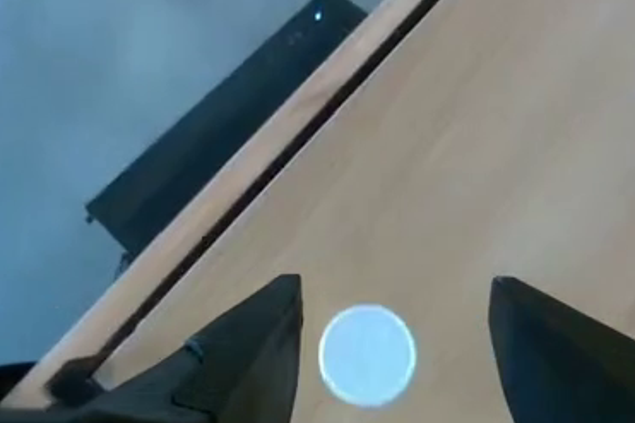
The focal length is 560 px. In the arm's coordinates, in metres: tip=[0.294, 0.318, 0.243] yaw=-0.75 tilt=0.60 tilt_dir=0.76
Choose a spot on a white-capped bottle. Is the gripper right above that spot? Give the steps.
White-capped bottle: at (367, 355)
Going straight down, the gripper lands at: (387, 317)
Error right in the picture ≈ -0.006 m
Error up in the picture ≈ -0.010 m
Picture right, in the arm's axes = (cos(yaw), sin(yaw)) = (cos(-0.75), sin(-0.75)) = (0.732, -0.682)
Picture up, in the arm's axes = (-sin(yaw), cos(yaw)) = (0.682, 0.732)
Move = error right × picture right + error up × picture up = -0.006 × (0.732, -0.682) + (-0.010) × (0.682, 0.732) = (-0.011, -0.003) m
Target = tip + move = (0.294, 0.318) + (-0.011, -0.003) = (0.283, 0.315) m
Distance to move = √((-0.011)² + (-0.003)²) = 0.011 m
Lined up (within 0.02 m)? 0.011 < 0.02, so yes
